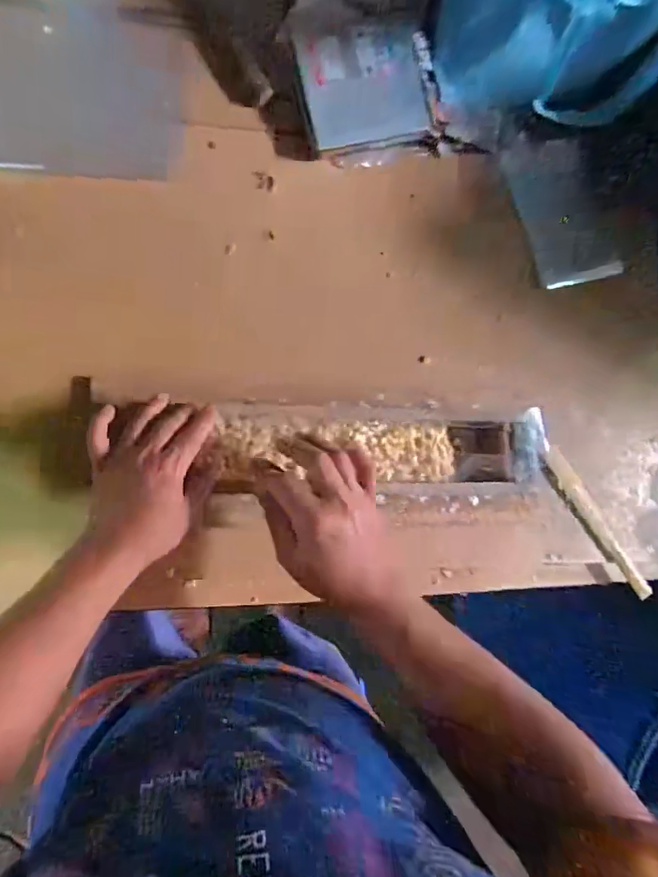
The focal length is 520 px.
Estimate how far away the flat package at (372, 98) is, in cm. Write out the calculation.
Endpoints: (301, 104), (427, 82)
True span ~ 14.7 cm
Span in pixels = sqrt((427 - 301)**2 + (104 - 82)**2) = 128 px
Depth = focal length * true span / span in pixels = 520 * 14.7 / 128 = 59.7 cm
